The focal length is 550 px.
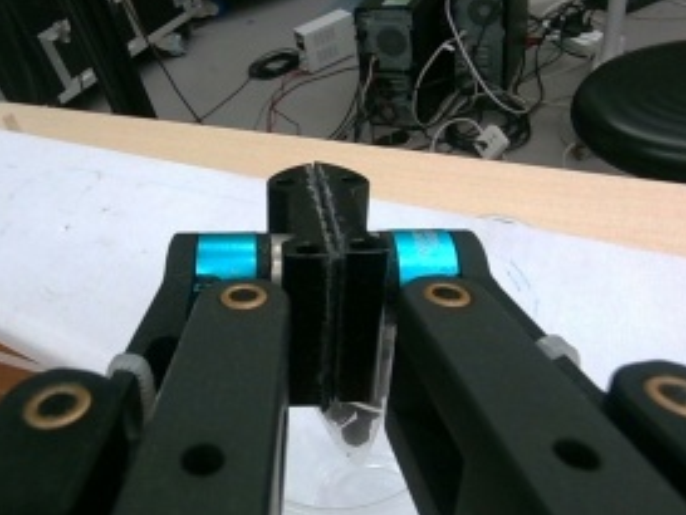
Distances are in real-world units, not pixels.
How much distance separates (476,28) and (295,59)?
2.545ft

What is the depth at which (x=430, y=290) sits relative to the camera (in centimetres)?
7.9

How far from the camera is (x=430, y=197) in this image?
36.5 cm

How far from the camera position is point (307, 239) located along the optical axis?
95 millimetres

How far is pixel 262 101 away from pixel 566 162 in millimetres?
1004

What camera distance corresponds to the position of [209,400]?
0.187 feet

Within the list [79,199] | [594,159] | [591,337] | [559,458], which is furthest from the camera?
[594,159]

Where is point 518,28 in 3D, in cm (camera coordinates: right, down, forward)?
(50.3, -66.5, 164.4)

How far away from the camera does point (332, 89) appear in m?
1.886

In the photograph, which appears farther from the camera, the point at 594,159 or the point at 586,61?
the point at 586,61

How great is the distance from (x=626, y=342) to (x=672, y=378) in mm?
214

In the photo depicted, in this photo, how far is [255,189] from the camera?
1.250ft

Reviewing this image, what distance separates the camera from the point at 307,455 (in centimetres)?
23.8

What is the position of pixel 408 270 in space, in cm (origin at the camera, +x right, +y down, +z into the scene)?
(1.1, 0.2, 9.4)

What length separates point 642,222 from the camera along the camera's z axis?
12.85 inches

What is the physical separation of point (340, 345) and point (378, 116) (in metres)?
1.596

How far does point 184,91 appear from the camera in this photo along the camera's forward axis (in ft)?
6.727

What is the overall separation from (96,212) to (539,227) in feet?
1.000

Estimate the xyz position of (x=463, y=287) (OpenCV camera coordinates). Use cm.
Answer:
(1.7, 0.4, 8.0)

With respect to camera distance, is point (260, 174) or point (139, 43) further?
point (139, 43)

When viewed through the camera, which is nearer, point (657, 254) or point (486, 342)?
point (486, 342)

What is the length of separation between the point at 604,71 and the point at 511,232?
661 mm

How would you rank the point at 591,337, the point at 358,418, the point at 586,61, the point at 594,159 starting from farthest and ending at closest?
the point at 586,61 > the point at 594,159 > the point at 591,337 > the point at 358,418
